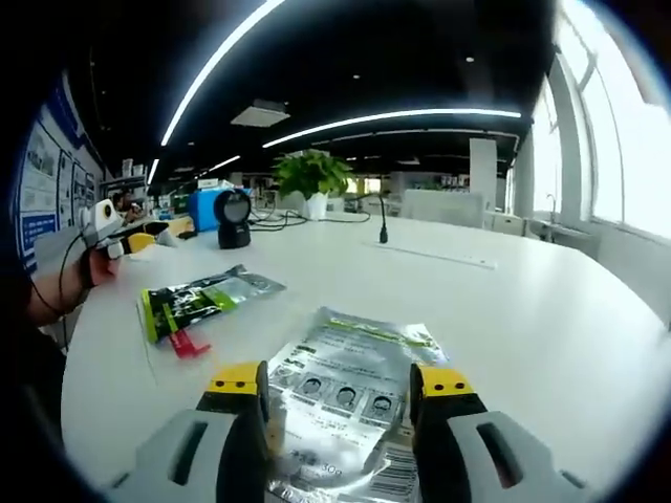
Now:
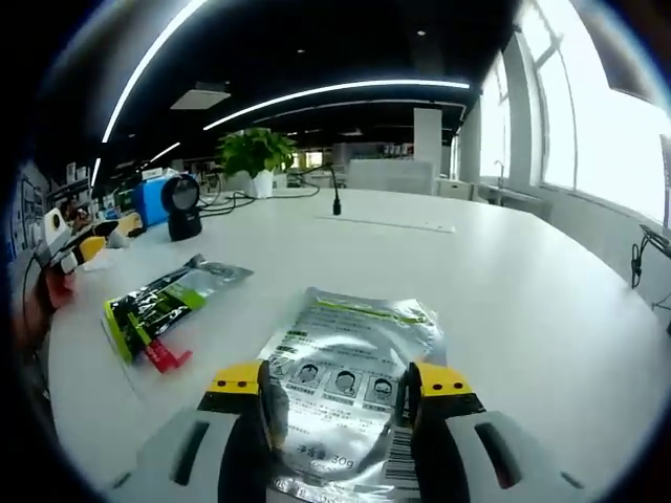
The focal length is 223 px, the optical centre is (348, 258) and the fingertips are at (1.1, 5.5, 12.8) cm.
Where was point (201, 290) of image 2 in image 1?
[235, 297]
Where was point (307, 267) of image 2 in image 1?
[342, 290]
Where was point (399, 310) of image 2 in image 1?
[407, 334]
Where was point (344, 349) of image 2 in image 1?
[349, 367]
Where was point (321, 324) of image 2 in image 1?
[330, 343]
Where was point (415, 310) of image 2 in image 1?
[423, 335]
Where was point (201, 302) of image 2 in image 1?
[232, 306]
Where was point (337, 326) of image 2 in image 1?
[344, 346]
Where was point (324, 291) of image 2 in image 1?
[338, 312]
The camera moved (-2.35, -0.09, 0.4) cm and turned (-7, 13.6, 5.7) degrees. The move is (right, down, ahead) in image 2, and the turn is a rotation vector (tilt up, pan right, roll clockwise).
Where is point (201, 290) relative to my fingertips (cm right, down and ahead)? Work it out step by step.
Same point in image 1: (235, 297)
Lens distortion: too large to triangulate
Estimated depth ≈ 17.6 cm
Right of the camera ≈ -13.9 cm
Down from the camera ≈ 3.1 cm
Offset = (right, down, depth) - fingertips = (-13.9, 3.1, 17.6) - (1.1, 5.5, 12.8) = (-15.0, -2.4, 4.8) cm
If I closed now, would that point be between the fingertips? no
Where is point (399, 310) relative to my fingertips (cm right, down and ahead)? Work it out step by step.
Same point in image 1: (407, 334)
Lens distortion: too large to triangulate
Estimated depth ≈ 17.1 cm
Right of the camera ≈ 4.1 cm
Down from the camera ≈ 4.2 cm
Offset = (right, down, depth) - fingertips = (4.1, 4.2, 17.1) - (1.1, 5.5, 12.8) = (3.0, -1.3, 4.3) cm
If I closed now, would that point be between the fingertips? no
